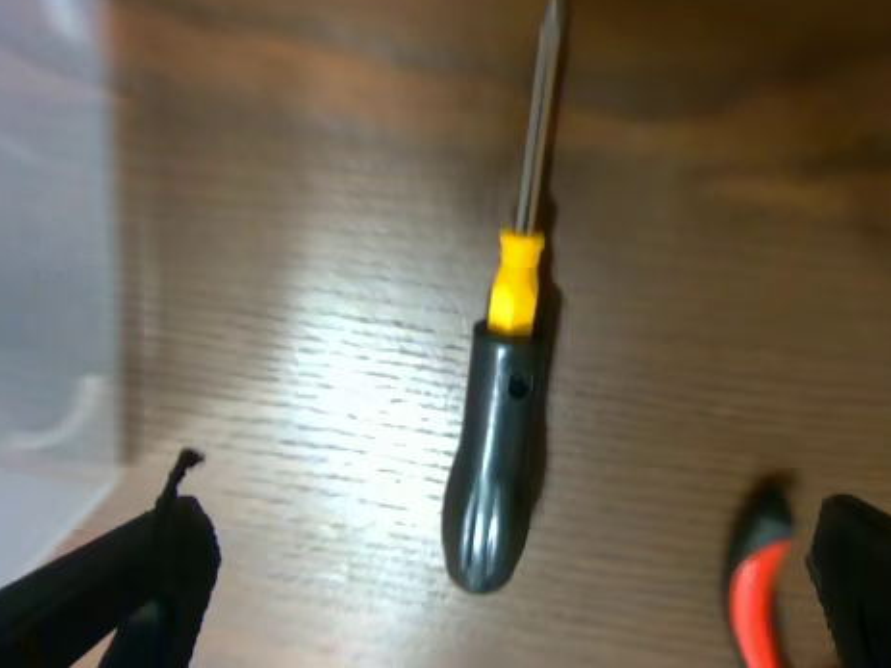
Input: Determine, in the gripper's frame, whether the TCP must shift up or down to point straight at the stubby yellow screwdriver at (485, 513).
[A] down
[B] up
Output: [A]
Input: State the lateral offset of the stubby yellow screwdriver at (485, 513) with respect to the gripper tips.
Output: Left by 6 millimetres.
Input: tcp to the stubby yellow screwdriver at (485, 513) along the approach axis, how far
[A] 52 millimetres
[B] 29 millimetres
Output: [A]
